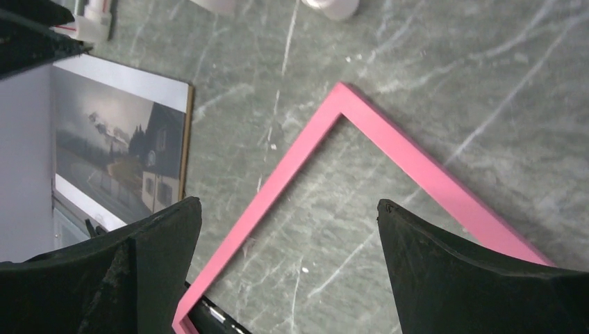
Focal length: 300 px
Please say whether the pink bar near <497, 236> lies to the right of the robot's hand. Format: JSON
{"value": true}
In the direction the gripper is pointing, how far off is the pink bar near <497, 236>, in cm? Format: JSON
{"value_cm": 1.8}
